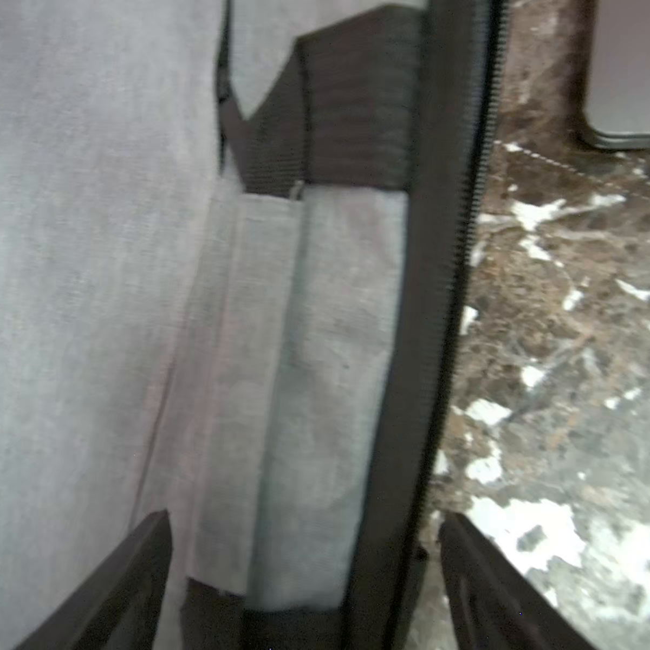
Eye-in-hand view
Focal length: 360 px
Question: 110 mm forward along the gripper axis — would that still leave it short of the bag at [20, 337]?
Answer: No.

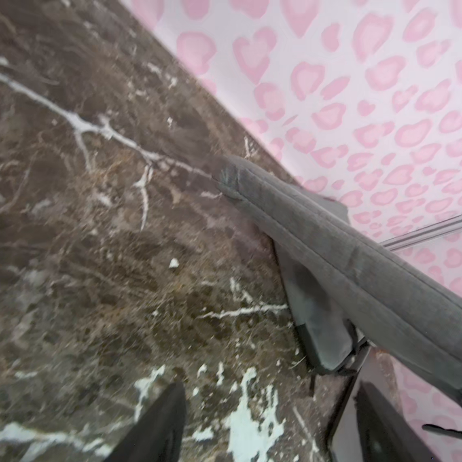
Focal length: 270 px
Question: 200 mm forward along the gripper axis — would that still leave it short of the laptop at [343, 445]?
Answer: No.

